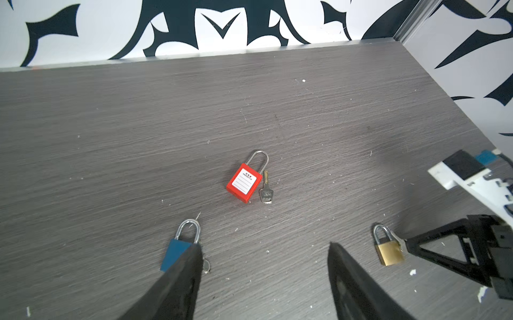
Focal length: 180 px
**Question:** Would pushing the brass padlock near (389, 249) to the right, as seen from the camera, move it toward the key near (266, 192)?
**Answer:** no

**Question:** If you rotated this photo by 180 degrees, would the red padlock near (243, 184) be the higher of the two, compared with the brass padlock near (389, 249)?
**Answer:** no

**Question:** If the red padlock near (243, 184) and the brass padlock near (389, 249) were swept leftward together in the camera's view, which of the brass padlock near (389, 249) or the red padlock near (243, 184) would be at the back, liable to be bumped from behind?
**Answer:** the brass padlock

